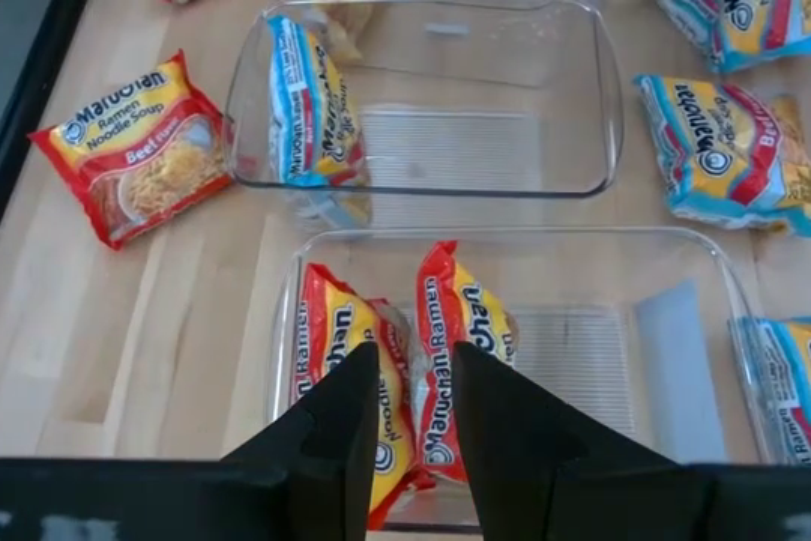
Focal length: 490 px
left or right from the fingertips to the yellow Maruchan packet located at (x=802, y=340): right
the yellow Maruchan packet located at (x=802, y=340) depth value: 29.2 cm
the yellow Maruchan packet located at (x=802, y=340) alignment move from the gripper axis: right by 25.4 cm, down by 8.2 cm
